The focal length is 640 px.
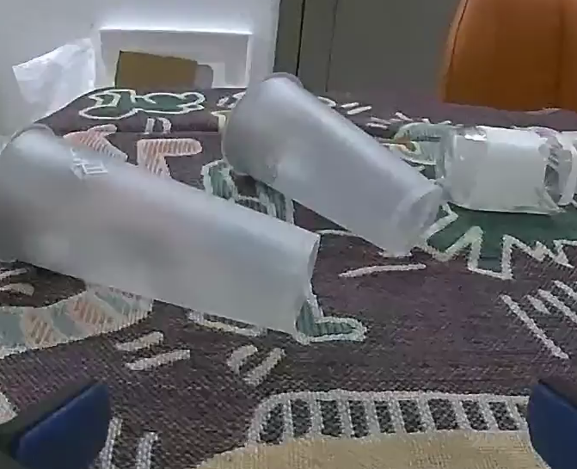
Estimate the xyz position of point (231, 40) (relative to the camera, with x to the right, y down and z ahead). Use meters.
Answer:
(-0.166, -0.552, 1.773)

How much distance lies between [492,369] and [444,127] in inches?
13.93

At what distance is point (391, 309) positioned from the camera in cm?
36.7

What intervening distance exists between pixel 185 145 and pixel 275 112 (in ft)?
0.432

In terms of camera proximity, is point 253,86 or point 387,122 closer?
point 253,86

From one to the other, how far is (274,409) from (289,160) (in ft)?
0.638

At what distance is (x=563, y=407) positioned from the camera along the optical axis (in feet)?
0.382

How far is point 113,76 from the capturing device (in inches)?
69.78

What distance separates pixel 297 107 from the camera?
17.21 inches

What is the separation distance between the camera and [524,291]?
0.394 meters

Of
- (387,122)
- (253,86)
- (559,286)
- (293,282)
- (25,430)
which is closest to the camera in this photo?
(25,430)

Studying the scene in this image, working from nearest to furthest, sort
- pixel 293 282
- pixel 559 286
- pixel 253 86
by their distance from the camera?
1. pixel 293 282
2. pixel 559 286
3. pixel 253 86

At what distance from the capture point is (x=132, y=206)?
13.13 inches

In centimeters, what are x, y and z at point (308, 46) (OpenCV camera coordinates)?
(5.5, -55.0, 182.1)

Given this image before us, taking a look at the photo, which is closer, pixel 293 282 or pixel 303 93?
pixel 293 282

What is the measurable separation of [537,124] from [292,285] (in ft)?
1.599

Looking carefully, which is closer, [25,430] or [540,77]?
[25,430]

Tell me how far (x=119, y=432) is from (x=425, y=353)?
0.539ft

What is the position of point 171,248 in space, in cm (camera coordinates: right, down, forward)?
(-6.1, 0.7, 33.1)

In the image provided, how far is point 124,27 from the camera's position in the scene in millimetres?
1733

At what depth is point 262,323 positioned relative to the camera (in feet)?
1.103

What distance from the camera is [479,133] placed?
0.462 meters

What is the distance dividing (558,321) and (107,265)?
0.876 ft
